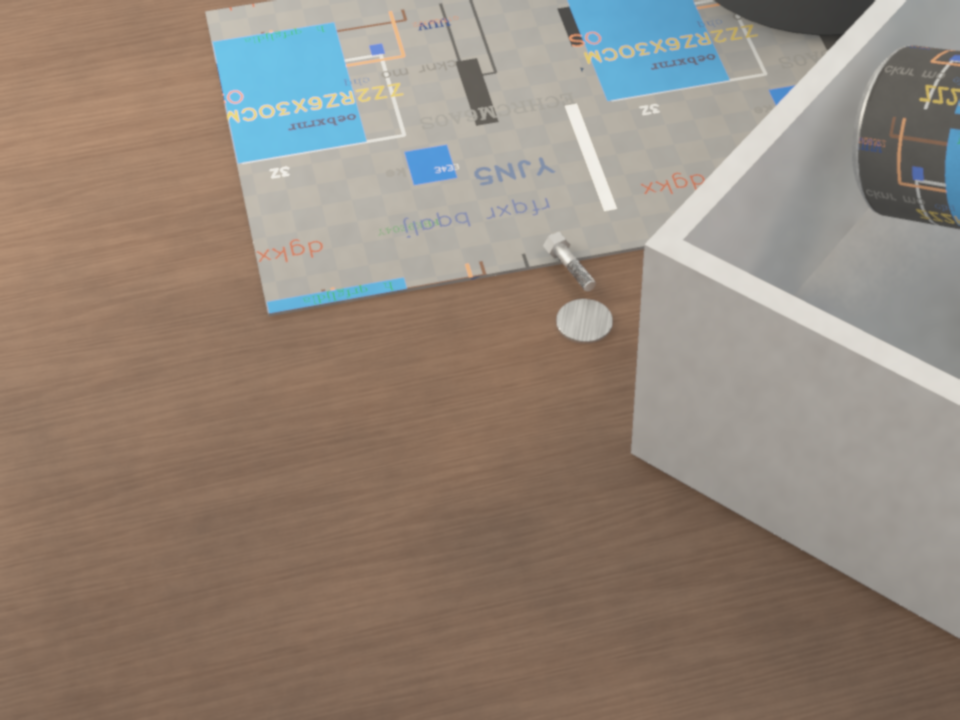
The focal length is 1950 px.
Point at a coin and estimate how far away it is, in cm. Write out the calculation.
Location: (584, 321)
Edges: (557, 321), (611, 321)
Size in the image = 611 - 557 = 54 px
True size ≈ 2.3 cm
Depth = focal length × true size / size in the image = 1950 × 2.3 / 54 = 83.1 cm
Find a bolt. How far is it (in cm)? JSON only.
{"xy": [568, 259], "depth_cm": 83.3}
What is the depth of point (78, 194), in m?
0.878
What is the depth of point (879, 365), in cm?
64.6
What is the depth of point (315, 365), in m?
0.810
